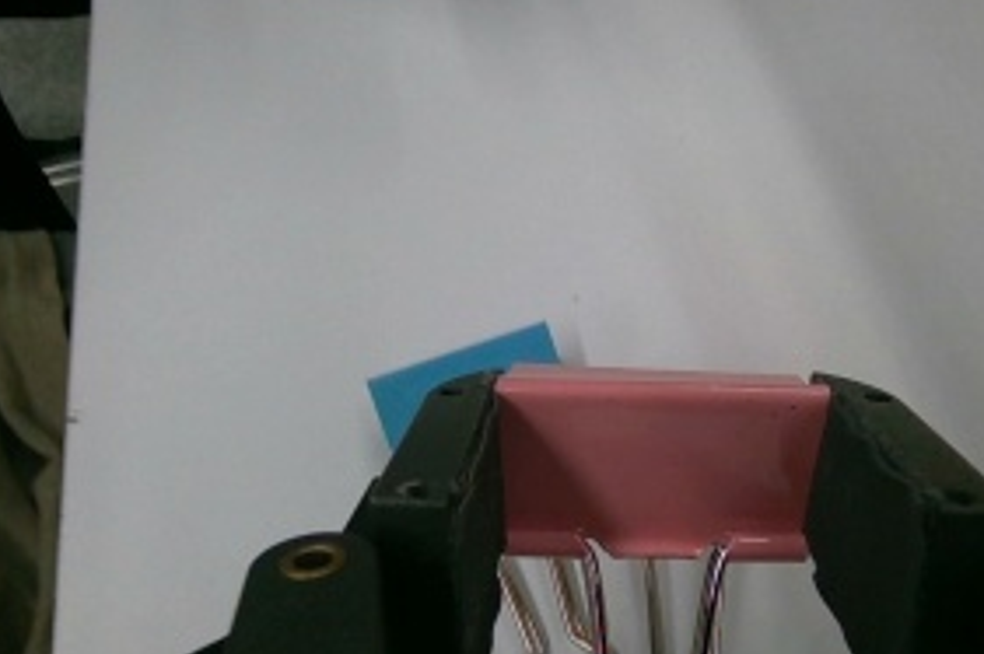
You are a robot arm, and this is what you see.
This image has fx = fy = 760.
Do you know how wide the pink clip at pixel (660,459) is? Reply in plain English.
Just about 2.0 cm.
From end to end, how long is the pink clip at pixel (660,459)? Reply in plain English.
That's around 3.3 cm.
